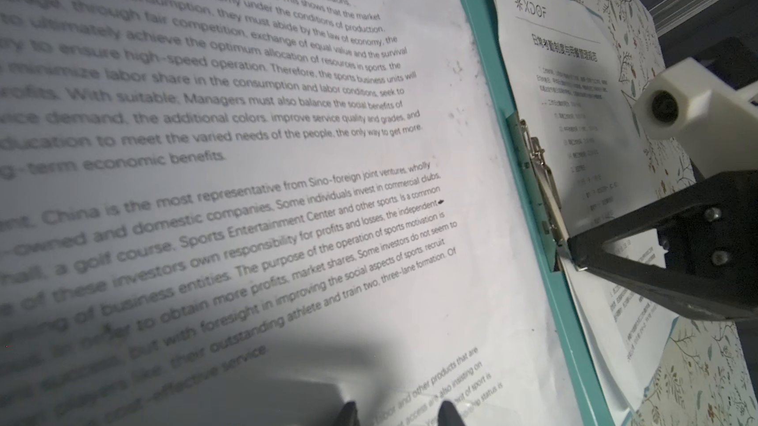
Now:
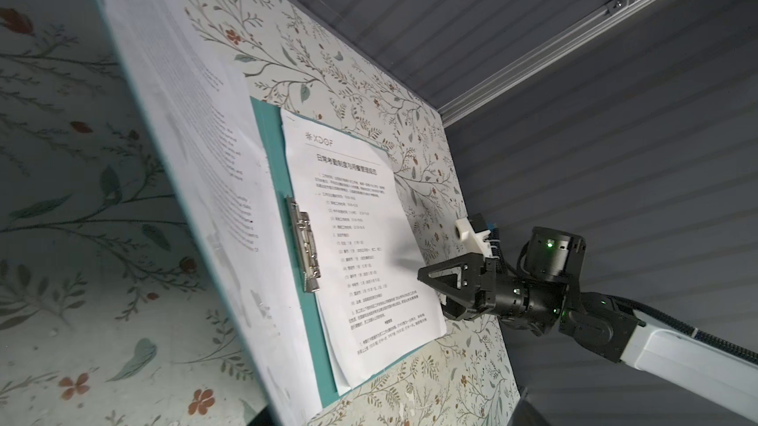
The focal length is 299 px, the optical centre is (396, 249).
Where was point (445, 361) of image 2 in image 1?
[689, 377]
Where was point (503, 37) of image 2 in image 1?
out of view
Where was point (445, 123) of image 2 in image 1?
[653, 35]
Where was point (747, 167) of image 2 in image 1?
out of view
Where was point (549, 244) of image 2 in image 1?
moved
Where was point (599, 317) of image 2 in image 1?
moved
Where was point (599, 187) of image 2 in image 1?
out of view
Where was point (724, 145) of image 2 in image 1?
out of view
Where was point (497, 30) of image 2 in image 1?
out of view
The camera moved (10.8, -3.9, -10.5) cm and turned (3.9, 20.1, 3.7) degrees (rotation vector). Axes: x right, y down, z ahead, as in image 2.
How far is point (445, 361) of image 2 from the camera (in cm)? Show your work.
Same point in image 1: (689, 377)
Lens distortion: small
With the camera's turn undone = (689, 377) rotated by (-3.9, -20.1, -3.7) degrees = (542, 357)
Parallax in x = 542 − 445 = 97 px
Pixels from centre = 542 − 396 = 146 px
Depth = (focal length × move right − pixels from centre × move ahead) ÷ parallax = (299 × 10.8 − 146 × (-10.5)) ÷ 97 = (3229.2 − (-1533)) ÷ 97 = 4762.2 ÷ 97 = 49.1 cm
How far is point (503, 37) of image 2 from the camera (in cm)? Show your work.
Same point in image 1: out of view, so can't triangulate
Estimated depth ≈ 64.6 cm
